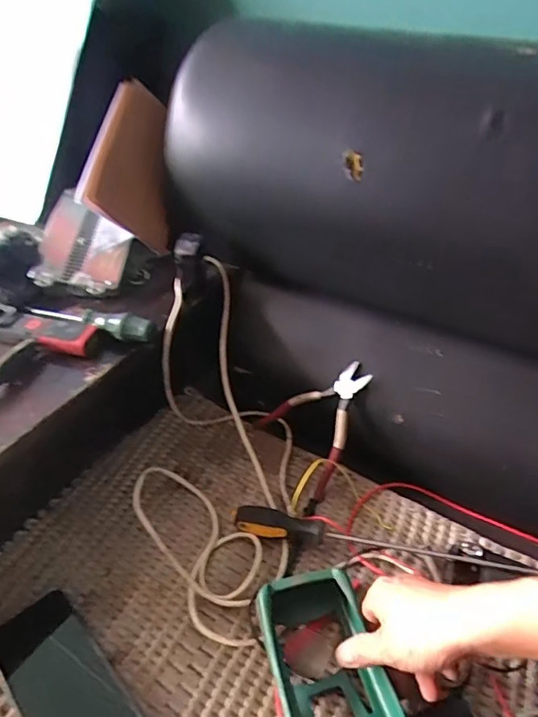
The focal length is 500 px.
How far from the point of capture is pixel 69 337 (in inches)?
22.53

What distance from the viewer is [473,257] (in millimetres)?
547

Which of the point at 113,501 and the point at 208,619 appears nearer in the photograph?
the point at 208,619

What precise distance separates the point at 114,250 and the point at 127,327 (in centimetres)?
18.1

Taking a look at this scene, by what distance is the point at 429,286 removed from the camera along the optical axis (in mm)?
595

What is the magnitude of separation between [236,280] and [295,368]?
15.7 centimetres

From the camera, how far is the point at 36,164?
82.1 centimetres

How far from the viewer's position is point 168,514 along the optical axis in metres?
0.619

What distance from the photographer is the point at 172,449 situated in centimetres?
68.5

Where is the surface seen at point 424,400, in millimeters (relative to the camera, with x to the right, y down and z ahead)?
(192, 52, 619)

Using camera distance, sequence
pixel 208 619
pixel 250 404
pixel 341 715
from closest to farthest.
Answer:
pixel 341 715, pixel 208 619, pixel 250 404

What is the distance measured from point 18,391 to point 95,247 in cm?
26.2

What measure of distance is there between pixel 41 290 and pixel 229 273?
25.4 centimetres

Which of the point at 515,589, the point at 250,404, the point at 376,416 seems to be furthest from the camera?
the point at 250,404

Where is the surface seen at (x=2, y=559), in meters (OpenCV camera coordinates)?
(-0.299, 0.225, 0.559)

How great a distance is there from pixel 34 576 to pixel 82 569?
0.050 m

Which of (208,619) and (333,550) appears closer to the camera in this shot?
(208,619)

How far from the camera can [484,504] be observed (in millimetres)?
623

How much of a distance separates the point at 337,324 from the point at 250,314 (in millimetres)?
131

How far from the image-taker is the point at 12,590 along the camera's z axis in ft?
1.767

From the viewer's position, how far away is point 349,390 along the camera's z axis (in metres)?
0.642

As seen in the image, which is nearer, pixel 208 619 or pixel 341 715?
pixel 341 715

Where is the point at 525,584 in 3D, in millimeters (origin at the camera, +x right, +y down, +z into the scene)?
(194, 171, 377)
